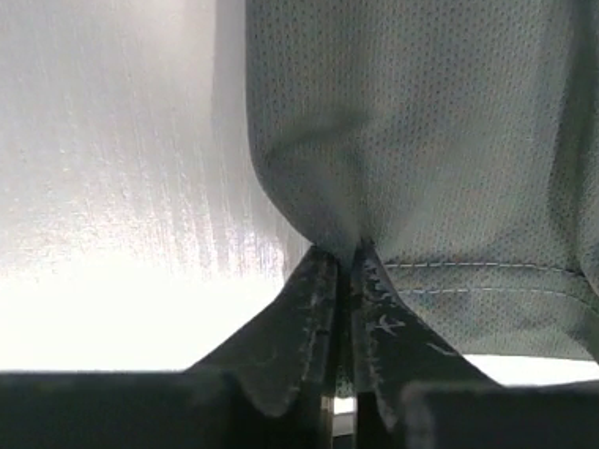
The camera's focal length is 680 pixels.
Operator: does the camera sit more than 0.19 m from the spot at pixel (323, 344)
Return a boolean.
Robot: False
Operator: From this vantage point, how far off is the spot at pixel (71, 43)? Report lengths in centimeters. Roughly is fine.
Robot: It's roughly 12 cm from the lens.
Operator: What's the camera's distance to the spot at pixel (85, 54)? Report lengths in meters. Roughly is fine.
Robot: Estimated at 0.12 m.
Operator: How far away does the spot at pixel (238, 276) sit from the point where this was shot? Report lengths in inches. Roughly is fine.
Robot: Around 6 in.
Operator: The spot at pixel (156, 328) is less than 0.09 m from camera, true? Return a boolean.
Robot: False
